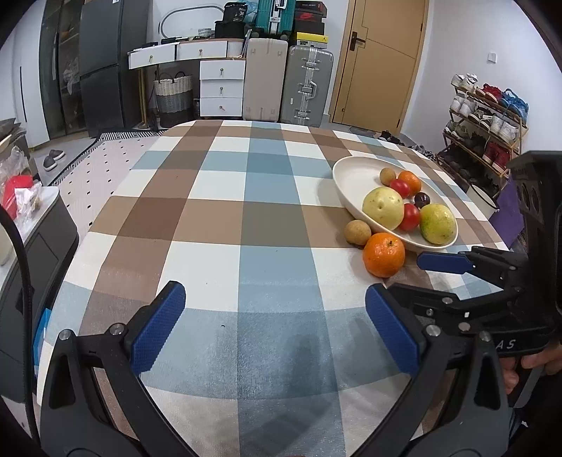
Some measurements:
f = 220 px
Q1. please estimate depth for the spot at (374, 151)
A1. Roughly 53.2 cm.

Q2. What depth does the camera see the spot at (116, 260) at?
A2. Roughly 19.1 cm.

Q3. How far off is the spot at (148, 200) from whoever took this picture?
A3. Roughly 27.2 cm.

Q4. So how far away from us is the spot at (221, 86) in this picture?
A4. Roughly 182.2 cm.

Q5. Can you tell me which is farther away, the spot at (337, 86) or the spot at (278, 187)?
A5. The spot at (337, 86).

Q6. The spot at (116, 260) and the spot at (148, 200): distance?
A6. Roughly 11.0 cm.

Q7. Could you estimate how far the spot at (431, 332) is from the camera?
A7. Roughly 6.0 cm.

Q8. How far is the spot at (337, 86) away from the spot at (374, 151)?
A8. Roughly 249.2 cm.

